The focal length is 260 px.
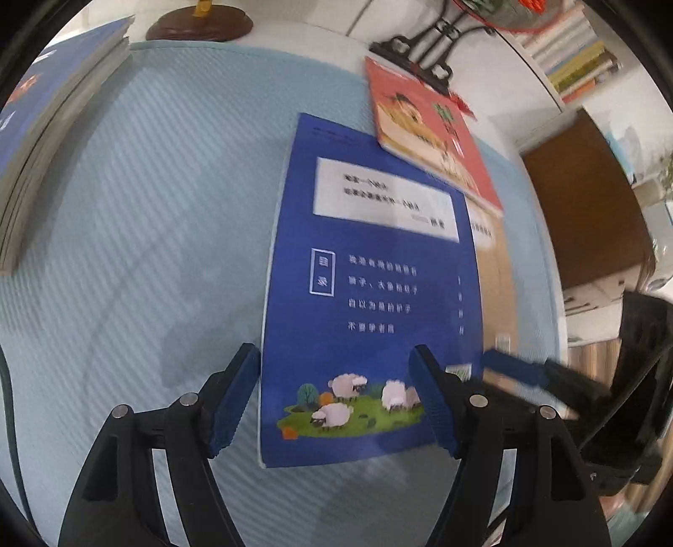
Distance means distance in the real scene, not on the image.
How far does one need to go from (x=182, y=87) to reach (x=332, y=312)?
19.9 cm

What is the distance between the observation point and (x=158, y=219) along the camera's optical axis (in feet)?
0.36

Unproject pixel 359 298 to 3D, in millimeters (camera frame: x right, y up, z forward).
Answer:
(14, -10, 142)

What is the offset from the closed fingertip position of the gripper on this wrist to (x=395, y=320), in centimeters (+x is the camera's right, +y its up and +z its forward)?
(3.6, 1.1, 1.7)

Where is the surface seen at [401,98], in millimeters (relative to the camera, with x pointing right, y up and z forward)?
(77, 207, 234)

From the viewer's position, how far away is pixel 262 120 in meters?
0.15

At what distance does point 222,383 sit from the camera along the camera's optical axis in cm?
7.9

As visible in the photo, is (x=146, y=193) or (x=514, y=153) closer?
(x=146, y=193)

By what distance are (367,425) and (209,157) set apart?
178 millimetres

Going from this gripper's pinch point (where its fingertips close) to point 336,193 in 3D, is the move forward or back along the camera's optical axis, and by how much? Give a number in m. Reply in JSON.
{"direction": "forward", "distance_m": 0.026}

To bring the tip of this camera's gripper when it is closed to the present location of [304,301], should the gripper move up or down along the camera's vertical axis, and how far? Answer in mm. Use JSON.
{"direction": "up", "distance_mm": 24}

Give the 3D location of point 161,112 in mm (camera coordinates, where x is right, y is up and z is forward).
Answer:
(-119, 116, 120)

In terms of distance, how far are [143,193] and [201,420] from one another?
0.393 ft

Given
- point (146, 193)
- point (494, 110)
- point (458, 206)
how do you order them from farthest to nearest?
point (494, 110) > point (458, 206) > point (146, 193)

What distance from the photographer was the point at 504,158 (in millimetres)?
346

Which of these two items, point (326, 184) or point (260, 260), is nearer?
point (260, 260)

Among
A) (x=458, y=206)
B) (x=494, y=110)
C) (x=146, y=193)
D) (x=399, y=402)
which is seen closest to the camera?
(x=146, y=193)

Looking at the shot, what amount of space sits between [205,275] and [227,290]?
0.045 feet

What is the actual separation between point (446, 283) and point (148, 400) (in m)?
0.20

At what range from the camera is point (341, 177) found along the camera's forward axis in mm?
162

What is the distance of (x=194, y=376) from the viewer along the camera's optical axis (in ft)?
0.34

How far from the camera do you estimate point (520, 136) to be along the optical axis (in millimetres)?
439

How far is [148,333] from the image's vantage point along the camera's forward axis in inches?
3.83

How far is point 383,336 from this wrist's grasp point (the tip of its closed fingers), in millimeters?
30

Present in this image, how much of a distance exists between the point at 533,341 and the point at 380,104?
31.2 cm

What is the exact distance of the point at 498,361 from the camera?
6.33 inches

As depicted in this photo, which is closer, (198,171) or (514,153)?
(198,171)
